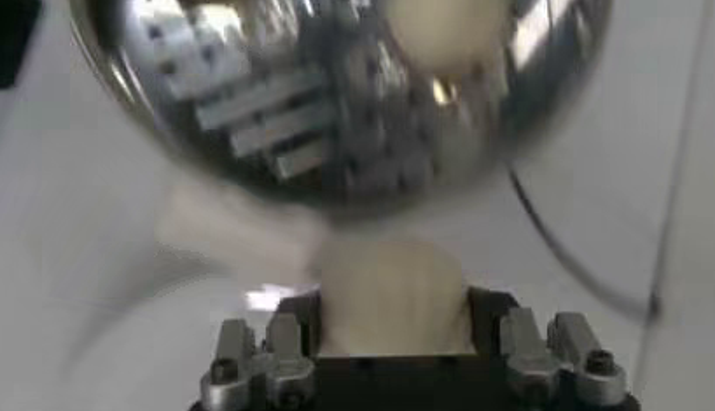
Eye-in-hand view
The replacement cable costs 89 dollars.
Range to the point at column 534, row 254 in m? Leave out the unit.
0.527

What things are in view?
Gripper, rounded beige object, shiny metal vessel, dark cable, pale surface

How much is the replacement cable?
89 dollars

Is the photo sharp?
No, it is quite blurry, especially around the metal vessel and the beige object.

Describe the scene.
A dark gripper with grey metal parts holds a rounded beige object at the bottom of the view. Just beyond it is a shiny, curved metal vessel full of reflections. They are over a pale surface with a dark cable on the right and a blurry pale shape on the left.

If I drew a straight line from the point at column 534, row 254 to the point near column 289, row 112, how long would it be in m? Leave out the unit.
0.288

